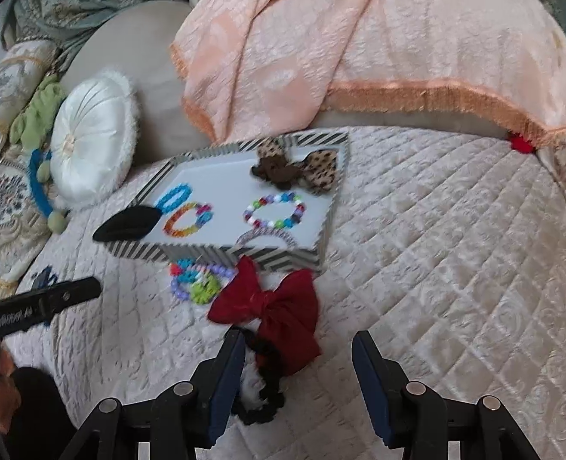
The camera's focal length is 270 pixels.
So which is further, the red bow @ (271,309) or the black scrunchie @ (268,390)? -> That would be the red bow.
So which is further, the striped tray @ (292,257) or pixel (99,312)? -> That would be pixel (99,312).
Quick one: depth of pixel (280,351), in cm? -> 16.2 cm from the camera.
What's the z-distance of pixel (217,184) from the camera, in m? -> It's 0.401 m away.
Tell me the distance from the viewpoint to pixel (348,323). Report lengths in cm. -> It's about 19.0 cm away.
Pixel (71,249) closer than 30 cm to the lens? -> no
